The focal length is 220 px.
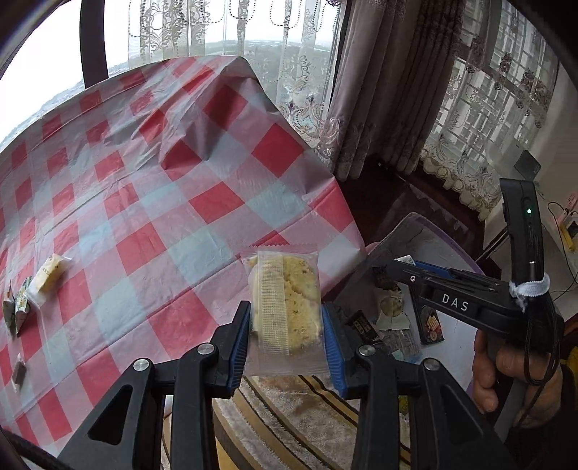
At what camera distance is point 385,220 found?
1.277 metres

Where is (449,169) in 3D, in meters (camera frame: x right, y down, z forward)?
(1.183, -0.583, 1.206)

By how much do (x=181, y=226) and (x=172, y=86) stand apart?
298mm

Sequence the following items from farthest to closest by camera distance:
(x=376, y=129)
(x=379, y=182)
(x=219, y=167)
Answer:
(x=379, y=182)
(x=376, y=129)
(x=219, y=167)

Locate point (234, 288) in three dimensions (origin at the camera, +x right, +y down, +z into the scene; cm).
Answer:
(-4.9, 3.6, 20.8)

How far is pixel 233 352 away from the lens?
0.078 metres

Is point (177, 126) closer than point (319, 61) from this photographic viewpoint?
Yes

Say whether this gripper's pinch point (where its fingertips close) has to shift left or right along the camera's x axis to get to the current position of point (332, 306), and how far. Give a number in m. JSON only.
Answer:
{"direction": "right", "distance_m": 0.025}

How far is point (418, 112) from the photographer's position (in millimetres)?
1026

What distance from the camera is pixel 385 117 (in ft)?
3.680

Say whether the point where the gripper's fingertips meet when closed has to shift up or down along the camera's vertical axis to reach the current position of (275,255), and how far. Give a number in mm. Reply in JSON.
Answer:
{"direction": "up", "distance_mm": 32}

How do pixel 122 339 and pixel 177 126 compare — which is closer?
pixel 122 339

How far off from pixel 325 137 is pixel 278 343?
3.736 feet

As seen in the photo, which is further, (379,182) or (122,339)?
(379,182)

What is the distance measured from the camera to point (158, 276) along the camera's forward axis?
20.4 centimetres

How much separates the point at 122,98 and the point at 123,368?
0.512 metres

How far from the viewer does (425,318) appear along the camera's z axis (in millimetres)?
341

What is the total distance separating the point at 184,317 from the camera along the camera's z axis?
18.4cm

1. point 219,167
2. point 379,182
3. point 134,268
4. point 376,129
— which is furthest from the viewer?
point 379,182

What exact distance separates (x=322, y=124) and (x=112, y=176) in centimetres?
105.8

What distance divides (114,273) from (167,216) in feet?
0.318

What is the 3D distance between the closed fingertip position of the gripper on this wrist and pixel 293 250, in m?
0.036

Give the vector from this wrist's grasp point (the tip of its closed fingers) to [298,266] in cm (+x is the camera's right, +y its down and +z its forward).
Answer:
(0.8, -2.6, -0.3)

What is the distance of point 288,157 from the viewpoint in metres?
0.271

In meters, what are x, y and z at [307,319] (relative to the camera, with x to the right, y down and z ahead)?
(0.012, 0.035, 0.111)

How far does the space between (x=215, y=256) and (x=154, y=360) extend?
0.405 ft

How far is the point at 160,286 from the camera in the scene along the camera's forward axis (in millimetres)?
198
